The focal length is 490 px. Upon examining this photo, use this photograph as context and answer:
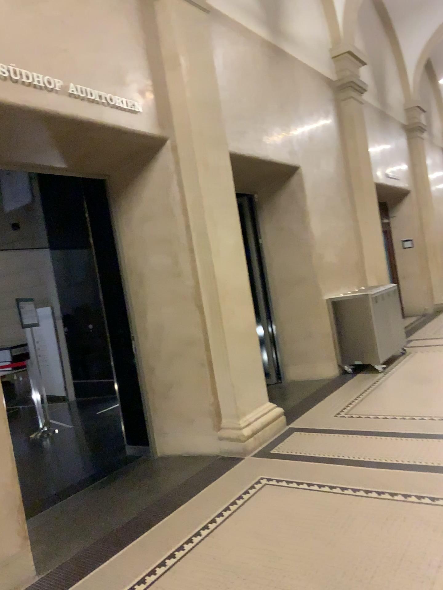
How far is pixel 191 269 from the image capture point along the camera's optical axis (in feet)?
13.8

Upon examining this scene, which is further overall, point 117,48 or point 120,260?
point 120,260

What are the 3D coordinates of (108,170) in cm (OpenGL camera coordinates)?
(-97, 102, -424)

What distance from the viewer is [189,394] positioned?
4.28 metres

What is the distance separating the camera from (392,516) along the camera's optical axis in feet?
9.04

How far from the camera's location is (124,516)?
3.28 metres

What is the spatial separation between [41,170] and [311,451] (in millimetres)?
3010

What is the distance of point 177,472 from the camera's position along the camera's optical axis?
3.90 meters

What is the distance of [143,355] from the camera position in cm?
438

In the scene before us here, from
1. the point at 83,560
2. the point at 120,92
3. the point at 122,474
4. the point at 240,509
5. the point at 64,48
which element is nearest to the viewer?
the point at 83,560

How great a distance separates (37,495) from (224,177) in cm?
297

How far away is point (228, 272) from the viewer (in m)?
4.36

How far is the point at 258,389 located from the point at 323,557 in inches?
82.8

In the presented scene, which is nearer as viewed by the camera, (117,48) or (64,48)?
(64,48)

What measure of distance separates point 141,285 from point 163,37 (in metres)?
2.13

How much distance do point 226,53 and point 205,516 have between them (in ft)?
13.8

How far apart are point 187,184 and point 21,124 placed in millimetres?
1434

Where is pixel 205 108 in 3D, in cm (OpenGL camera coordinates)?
(-13, 159, -433)

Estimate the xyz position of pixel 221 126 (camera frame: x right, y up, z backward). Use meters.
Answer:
(0.01, 1.50, -4.57)

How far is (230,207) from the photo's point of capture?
445 centimetres

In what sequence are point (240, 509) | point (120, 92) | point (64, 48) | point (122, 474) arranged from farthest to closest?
1. point (122, 474)
2. point (120, 92)
3. point (64, 48)
4. point (240, 509)

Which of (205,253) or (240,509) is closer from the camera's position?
(240,509)

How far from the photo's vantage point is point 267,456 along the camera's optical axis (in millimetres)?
3926
